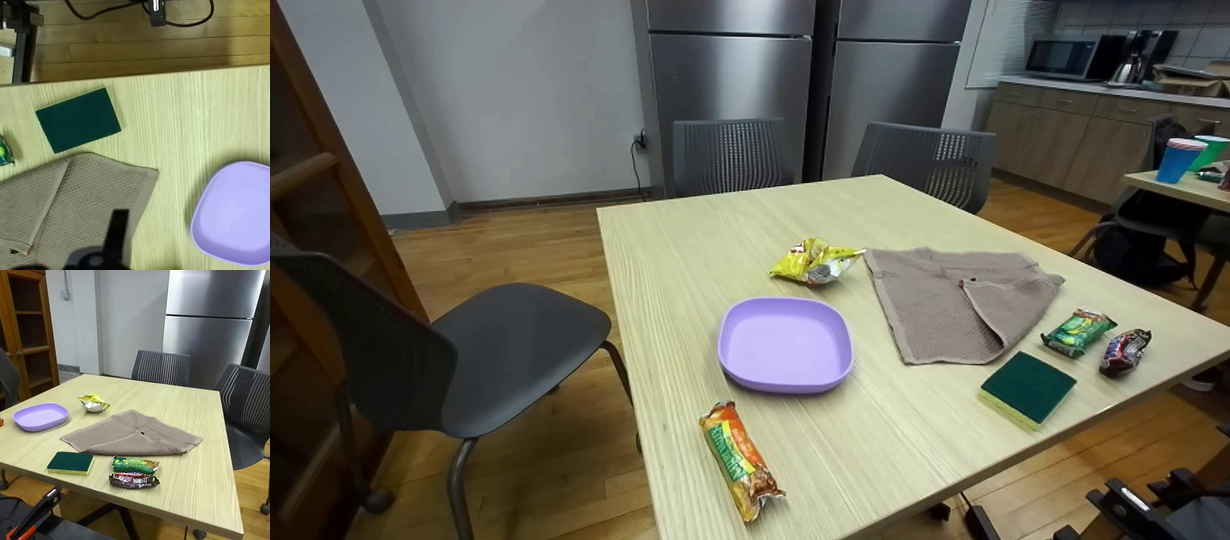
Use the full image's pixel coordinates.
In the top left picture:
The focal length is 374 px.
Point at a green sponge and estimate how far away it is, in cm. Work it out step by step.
Position in the image: (78, 120)
Edge pixels: (43, 132), (114, 109)
Span in pixels = √((114 − 43)² + (132 − 109)²) = 75 px
Real span ≈ 11.1 cm
Distance from the camera = focal length × real span ÷ span in pixels = 374 × 11.1 ÷ 75 = 55.4 cm
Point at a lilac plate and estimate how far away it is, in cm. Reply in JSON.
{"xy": [250, 209], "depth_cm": 65.4}
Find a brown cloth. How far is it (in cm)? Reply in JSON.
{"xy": [86, 205], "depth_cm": 62.5}
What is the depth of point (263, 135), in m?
0.606
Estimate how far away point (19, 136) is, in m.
0.575
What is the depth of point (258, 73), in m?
0.568
